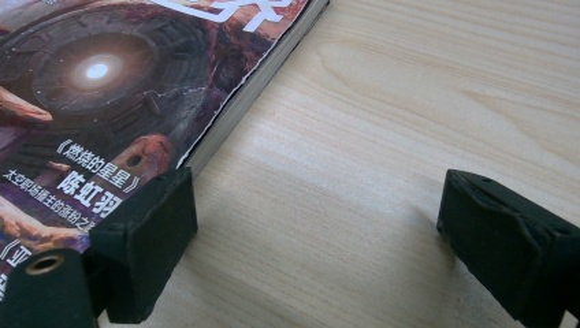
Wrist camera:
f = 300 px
The camera sees the spot at (x=505, y=155) at a depth of 0.11 metres.
From the viewpoint of this photo, the spot at (x=482, y=222) is 0.07 metres away.
Looking at the spot at (x=28, y=51) and the spot at (x=59, y=243), what sits nearer the lens is the spot at (x=59, y=243).
In the real scene, the spot at (x=49, y=181) and the spot at (x=175, y=153) are separated by 0.04 metres, point to point.
The spot at (x=49, y=181) sits 0.10 metres from the camera.
Seen from the camera, the spot at (x=412, y=226) lies at a depth of 0.09 metres.
From the lens, the spot at (x=175, y=153) is about 0.10 metres away.
